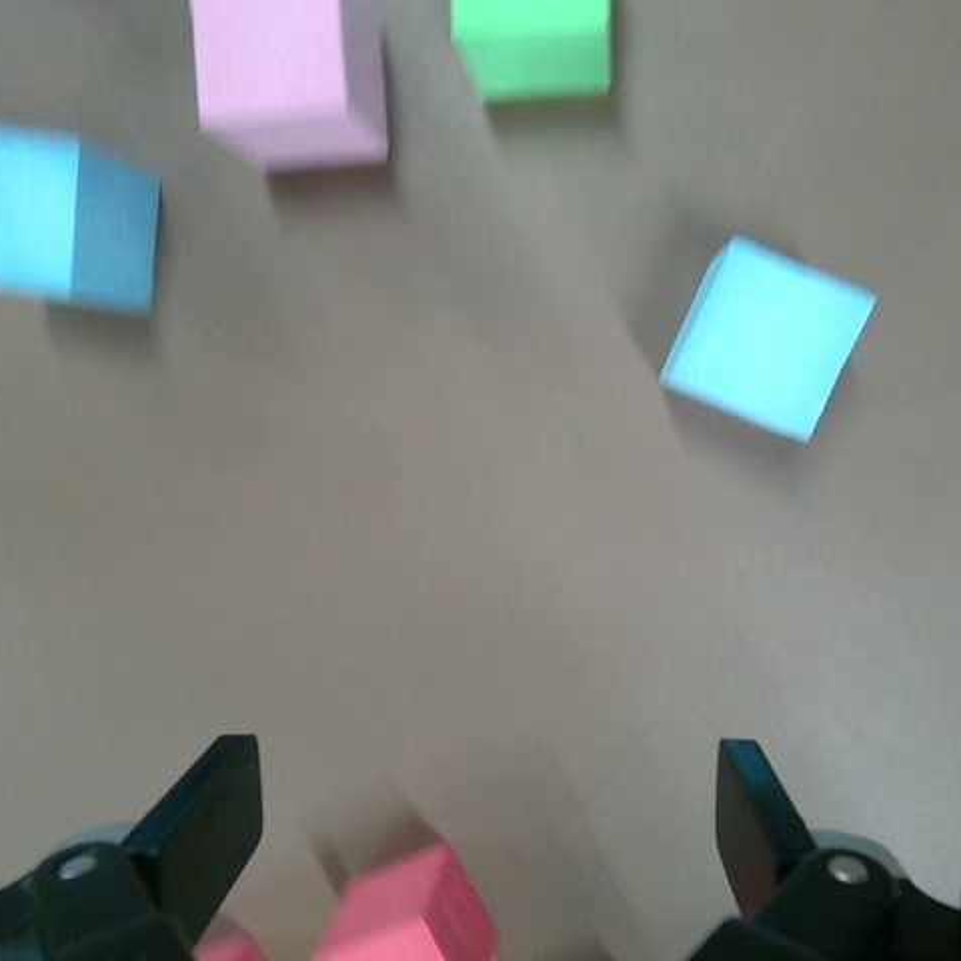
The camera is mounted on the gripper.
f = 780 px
Suppose the image is mirrored top-to-bottom; is the green cube at 531,45 then positioned lower in it than the light blue block at 53,213?
A) yes B) no
A) yes
Suppose the picture is reflected across a vertical line. Would the pink block at 293,77 then sit to the right or left of the green cube at 531,45?
A) right B) left
A) right
With x increasing to the right across the image, is the x-coordinate of the pink block at 293,77 greater than that of the green cube at 531,45?
A) no B) yes
A) no
Scanning this photo from bottom to top, which of the light blue block at 53,213 or the green cube at 531,45 do you reach last?
A) the green cube B) the light blue block
A) the green cube
